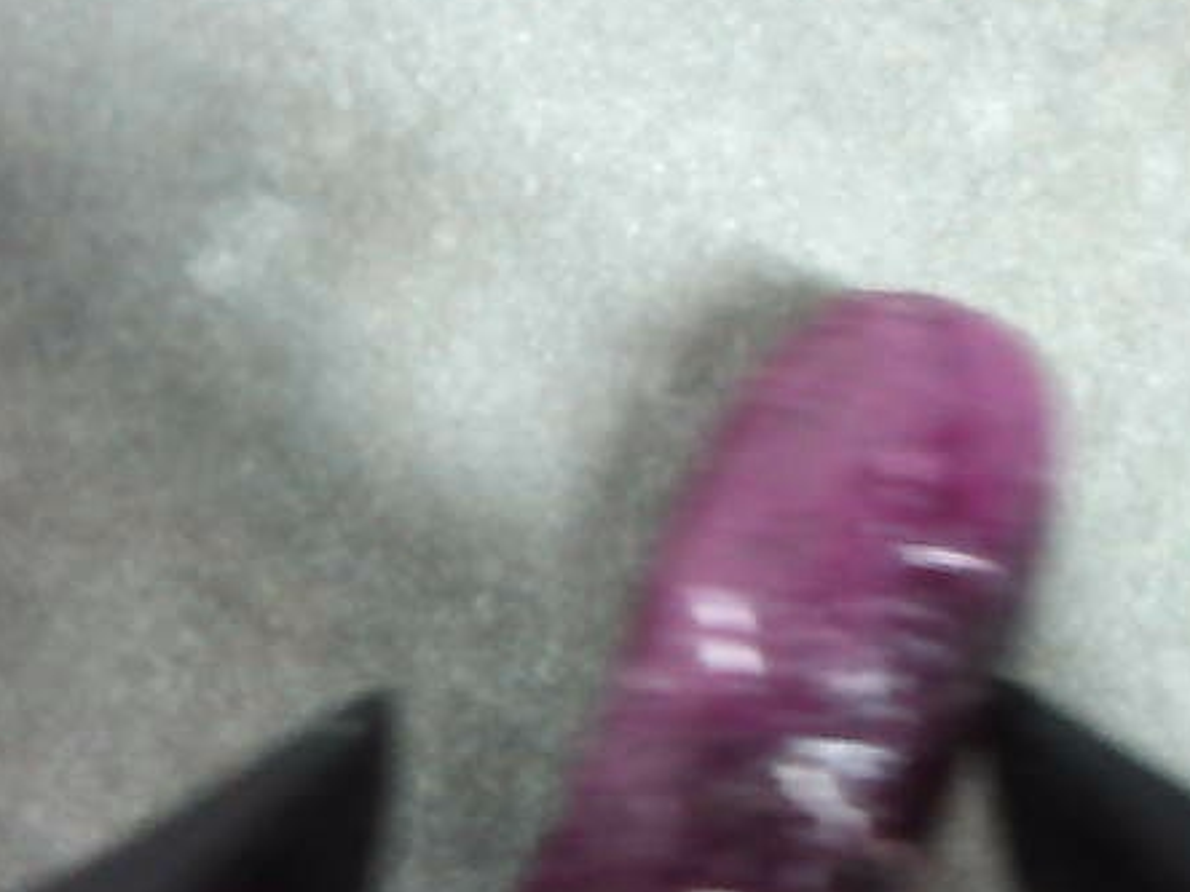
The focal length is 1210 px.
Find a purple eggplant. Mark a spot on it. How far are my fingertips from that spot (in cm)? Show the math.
Where the fingertips would meet: at (689, 722), depth ≈ 13.3 cm
Purple eggplant: at (840, 574), depth ≈ 11.6 cm
Forward = object depth - fingertip depth = 11.6 - 13.3 = -1.7 cm
Right of the fingertips ≈ 1.4 cm
Down from the fingertips ≈ -1.8 cm
Total distance = sqrt(forward^2 + right^2 + down^2) = sqrt((-1.7)^2 + 1.4^2 + (-1.8)^2) = 2.8 cm
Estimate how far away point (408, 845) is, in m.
0.150
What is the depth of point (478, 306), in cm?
16.2
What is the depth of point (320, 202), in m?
0.164
